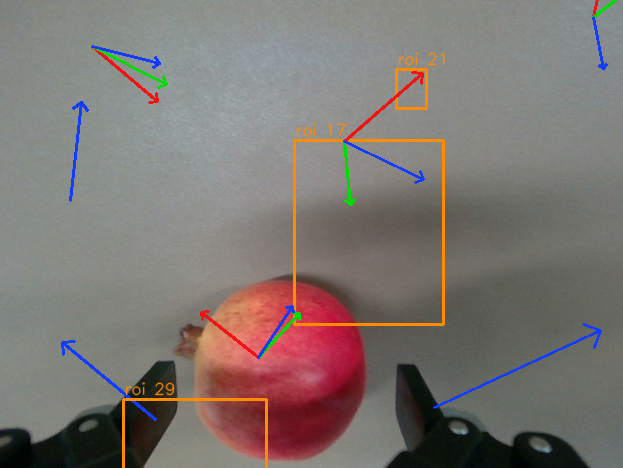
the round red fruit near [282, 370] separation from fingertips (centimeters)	2.2
